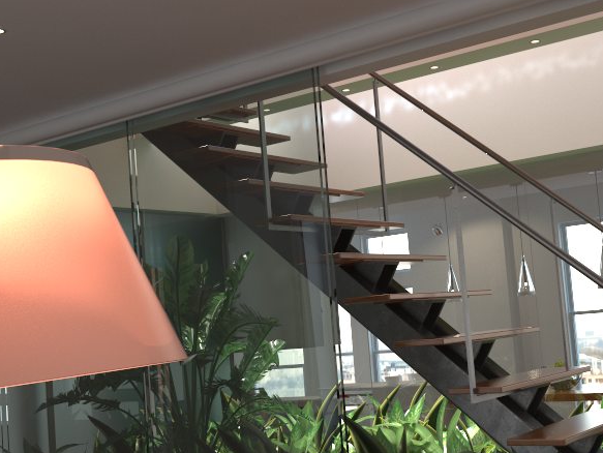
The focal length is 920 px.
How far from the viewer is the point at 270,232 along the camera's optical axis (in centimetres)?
318

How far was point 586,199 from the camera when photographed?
16.4 feet

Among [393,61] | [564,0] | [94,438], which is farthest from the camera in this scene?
[94,438]

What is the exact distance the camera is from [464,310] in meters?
2.94

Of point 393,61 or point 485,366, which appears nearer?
point 393,61

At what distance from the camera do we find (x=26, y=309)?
0.88 metres

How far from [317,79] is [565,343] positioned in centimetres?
144

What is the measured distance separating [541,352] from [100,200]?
4.47m

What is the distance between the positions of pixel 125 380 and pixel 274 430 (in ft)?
2.50

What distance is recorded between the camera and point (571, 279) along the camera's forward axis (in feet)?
16.5

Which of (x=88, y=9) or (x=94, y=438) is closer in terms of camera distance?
(x=88, y=9)

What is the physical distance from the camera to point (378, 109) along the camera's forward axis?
4163 mm

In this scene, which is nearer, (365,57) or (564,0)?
(564,0)

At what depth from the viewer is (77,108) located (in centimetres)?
368

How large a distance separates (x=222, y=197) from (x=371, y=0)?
99cm

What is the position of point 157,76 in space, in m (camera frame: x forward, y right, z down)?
(3.30, -0.50, -0.53)

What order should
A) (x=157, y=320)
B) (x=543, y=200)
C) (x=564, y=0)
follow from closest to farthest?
1. (x=157, y=320)
2. (x=564, y=0)
3. (x=543, y=200)

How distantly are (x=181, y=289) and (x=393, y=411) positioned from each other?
5.25ft

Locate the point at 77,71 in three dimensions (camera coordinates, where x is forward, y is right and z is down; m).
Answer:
(3.19, -0.75, -0.52)

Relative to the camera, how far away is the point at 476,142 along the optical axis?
12.5 ft

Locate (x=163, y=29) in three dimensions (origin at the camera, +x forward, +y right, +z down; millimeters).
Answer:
(2808, -408, -589)

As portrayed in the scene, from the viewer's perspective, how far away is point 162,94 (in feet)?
11.1

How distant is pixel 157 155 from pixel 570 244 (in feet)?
8.43
